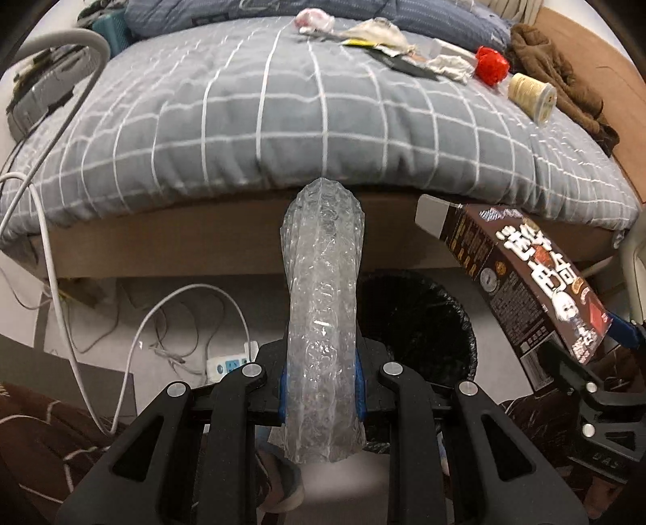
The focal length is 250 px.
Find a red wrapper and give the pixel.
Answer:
(491,67)

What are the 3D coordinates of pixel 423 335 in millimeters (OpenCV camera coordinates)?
(200, 136, 441)

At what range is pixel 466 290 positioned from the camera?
66.5 centimetres

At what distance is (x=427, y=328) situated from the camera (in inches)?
16.82

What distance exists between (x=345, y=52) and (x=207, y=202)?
26.1 centimetres

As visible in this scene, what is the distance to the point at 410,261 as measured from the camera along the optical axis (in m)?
0.369

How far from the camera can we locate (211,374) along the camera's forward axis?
50.8 cm

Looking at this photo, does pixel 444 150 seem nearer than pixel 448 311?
Yes

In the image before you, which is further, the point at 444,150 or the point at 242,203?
the point at 242,203

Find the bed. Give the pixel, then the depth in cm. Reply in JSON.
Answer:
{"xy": [283, 121], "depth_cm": 16.0}

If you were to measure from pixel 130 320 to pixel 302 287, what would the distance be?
73.8 centimetres

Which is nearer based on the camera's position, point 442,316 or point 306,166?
point 306,166

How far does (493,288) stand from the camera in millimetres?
143

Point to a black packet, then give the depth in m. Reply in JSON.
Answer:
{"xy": [412, 67], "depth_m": 0.215}

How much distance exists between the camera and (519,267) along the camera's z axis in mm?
121

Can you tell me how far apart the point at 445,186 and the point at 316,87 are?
14.3 centimetres

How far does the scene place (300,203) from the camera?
5.00 inches

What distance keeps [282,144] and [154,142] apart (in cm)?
11.3

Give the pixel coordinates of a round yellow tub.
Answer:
(533, 95)

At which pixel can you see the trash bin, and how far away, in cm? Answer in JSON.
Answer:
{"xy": [420, 323], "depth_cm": 43.6}

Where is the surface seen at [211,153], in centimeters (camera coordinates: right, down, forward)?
(-8.4, -8.6, 16.5)

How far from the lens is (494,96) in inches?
8.56
